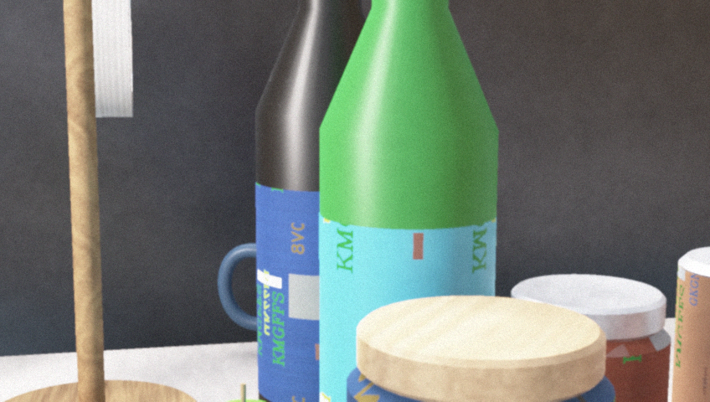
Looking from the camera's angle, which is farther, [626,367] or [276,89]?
[276,89]

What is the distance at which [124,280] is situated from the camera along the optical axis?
3.007 feet

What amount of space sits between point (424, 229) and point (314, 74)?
0.420 feet

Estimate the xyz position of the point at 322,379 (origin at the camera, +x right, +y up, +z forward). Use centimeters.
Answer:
(-1.4, -7.7, 48.6)

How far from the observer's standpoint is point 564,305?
49.0 cm

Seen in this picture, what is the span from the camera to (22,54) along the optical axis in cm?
87.2

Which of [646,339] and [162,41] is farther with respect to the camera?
[162,41]

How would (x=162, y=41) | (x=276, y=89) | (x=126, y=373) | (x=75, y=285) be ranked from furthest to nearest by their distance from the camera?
(x=162, y=41)
(x=126, y=373)
(x=75, y=285)
(x=276, y=89)

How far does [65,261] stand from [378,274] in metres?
0.512

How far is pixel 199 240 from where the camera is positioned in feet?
3.033

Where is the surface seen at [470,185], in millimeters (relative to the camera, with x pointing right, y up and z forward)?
(47, 6, 454)

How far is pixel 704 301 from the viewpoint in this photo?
1.864 ft

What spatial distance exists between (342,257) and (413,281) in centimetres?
3.2

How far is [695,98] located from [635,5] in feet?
0.332

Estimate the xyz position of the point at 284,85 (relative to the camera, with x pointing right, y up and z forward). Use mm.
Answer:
(-34, 57, 550)

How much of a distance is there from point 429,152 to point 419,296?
58mm

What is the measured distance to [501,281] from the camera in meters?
0.987

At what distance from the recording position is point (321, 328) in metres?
0.484

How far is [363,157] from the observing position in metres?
0.449

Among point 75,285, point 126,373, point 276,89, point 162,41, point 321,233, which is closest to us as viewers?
point 321,233

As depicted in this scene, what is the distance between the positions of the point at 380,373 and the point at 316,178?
8.08 inches

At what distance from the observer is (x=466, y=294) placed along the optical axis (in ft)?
1.510

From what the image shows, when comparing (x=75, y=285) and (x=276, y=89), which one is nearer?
(x=276, y=89)
